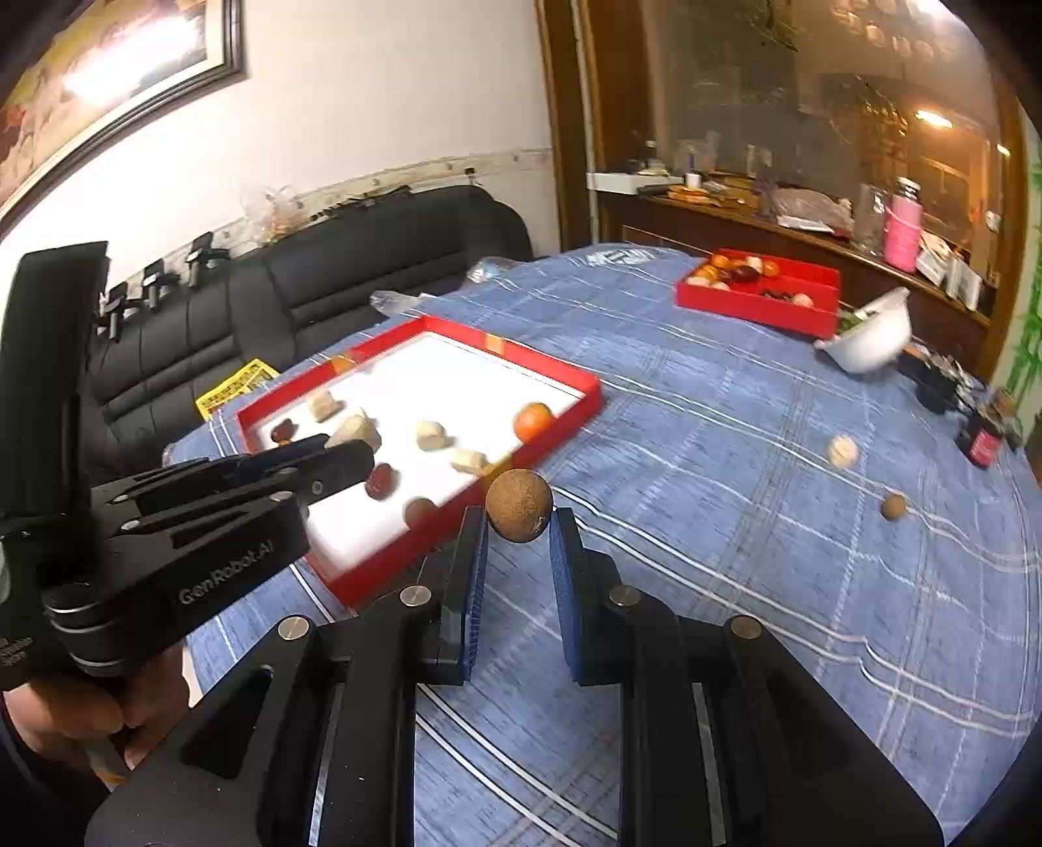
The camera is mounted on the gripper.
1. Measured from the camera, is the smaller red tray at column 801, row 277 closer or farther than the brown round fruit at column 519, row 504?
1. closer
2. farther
2.
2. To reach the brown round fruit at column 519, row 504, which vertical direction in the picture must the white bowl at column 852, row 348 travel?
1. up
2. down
2.
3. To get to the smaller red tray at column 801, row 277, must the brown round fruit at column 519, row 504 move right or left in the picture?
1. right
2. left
1.
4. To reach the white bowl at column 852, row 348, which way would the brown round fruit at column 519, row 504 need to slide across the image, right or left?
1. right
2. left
1.
